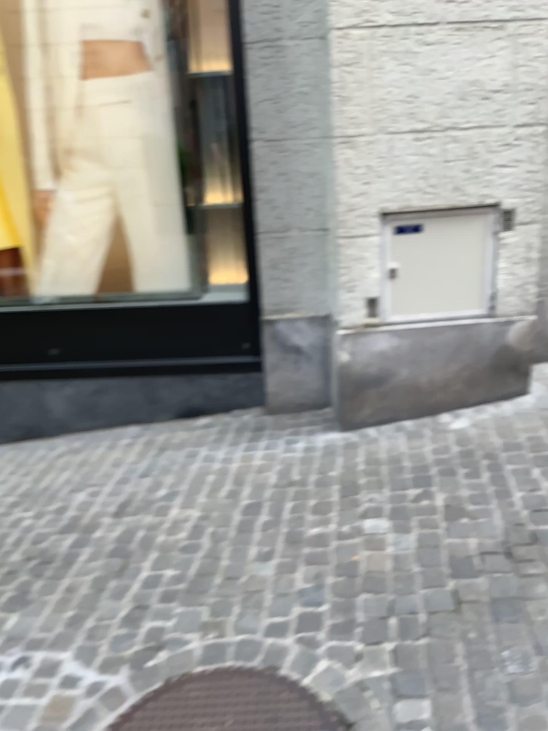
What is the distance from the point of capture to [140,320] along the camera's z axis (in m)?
3.56

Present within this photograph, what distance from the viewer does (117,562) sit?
95.7 inches

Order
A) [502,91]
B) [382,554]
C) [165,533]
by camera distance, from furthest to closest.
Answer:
[502,91], [165,533], [382,554]

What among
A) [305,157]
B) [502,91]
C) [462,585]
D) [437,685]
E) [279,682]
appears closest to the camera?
[437,685]

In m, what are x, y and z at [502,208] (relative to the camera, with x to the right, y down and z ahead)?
(1.08, -0.70, 2.88)

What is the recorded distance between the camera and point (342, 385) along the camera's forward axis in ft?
10.2

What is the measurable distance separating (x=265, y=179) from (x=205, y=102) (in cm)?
75

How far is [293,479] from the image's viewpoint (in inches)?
110

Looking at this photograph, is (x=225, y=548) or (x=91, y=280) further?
(x=91, y=280)

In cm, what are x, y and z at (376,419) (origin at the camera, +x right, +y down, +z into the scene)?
(54, 32, 319)

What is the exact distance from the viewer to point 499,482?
248 cm

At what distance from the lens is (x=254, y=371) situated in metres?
3.57

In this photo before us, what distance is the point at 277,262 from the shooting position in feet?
10.6

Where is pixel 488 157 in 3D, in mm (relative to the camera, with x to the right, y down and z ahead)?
(983, -915, 2807)

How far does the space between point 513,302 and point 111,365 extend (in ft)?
7.37

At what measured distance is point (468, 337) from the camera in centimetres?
306

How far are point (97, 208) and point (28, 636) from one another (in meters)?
2.25

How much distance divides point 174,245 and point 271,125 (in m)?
0.90

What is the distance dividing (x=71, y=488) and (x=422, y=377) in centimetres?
185

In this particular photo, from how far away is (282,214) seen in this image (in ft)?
10.3

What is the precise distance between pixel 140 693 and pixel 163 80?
284 centimetres

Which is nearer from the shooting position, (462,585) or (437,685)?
(437,685)

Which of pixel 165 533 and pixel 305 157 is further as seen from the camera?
pixel 305 157
